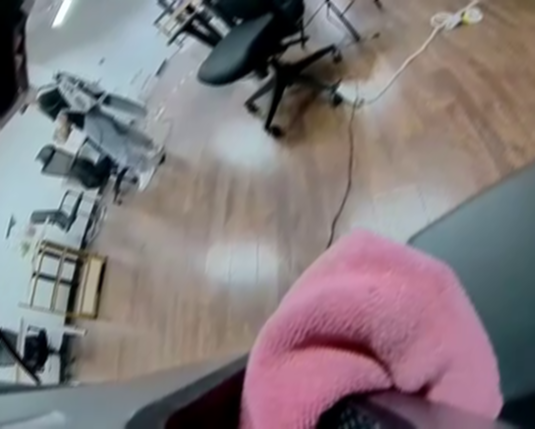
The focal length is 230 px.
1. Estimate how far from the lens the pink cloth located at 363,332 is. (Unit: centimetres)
Around 6.8 cm
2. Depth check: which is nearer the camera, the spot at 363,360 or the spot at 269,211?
The spot at 363,360
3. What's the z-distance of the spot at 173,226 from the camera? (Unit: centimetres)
Around 153.6 cm
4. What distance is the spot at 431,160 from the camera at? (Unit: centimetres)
Around 68.1 cm
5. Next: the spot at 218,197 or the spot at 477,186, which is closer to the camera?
The spot at 477,186
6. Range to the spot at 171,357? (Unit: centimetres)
Around 107.2 cm
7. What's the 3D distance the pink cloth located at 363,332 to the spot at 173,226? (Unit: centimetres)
Around 161.8 cm
